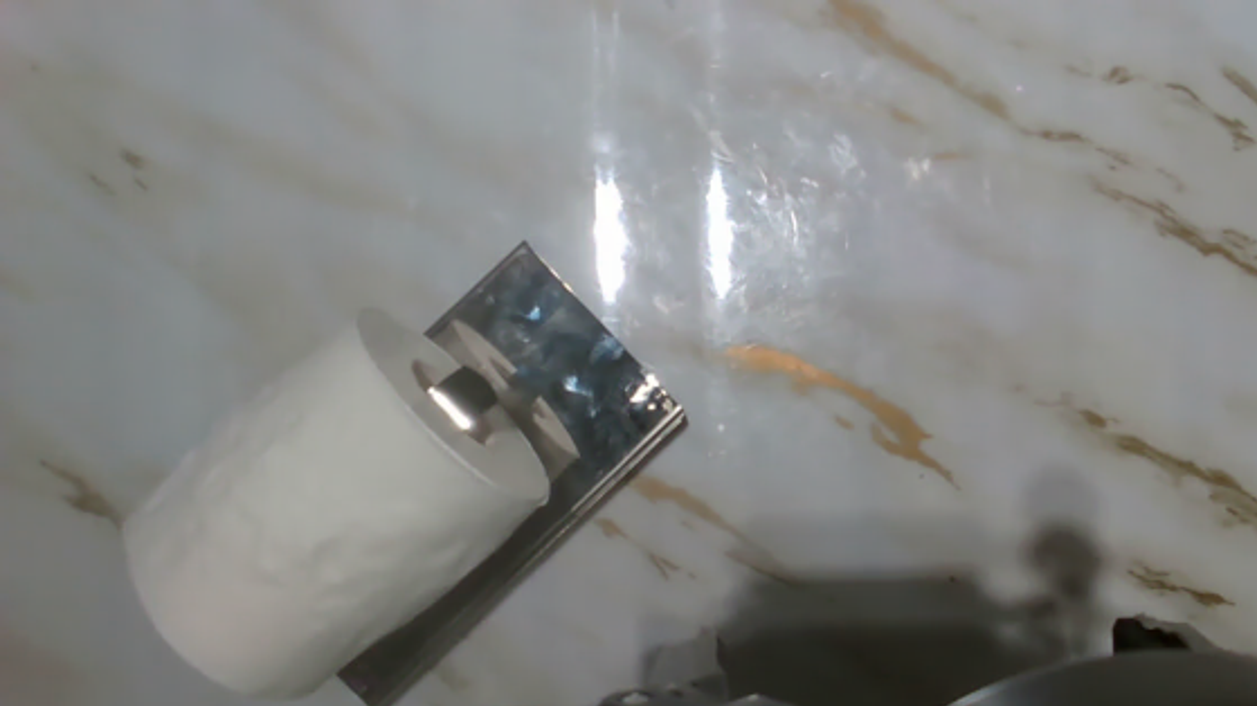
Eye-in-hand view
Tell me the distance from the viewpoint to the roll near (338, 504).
314 millimeters
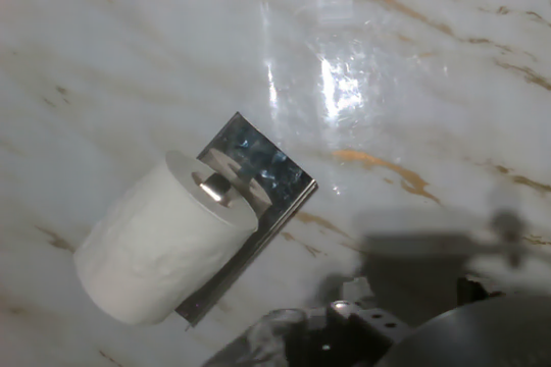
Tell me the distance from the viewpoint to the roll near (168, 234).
322 millimeters
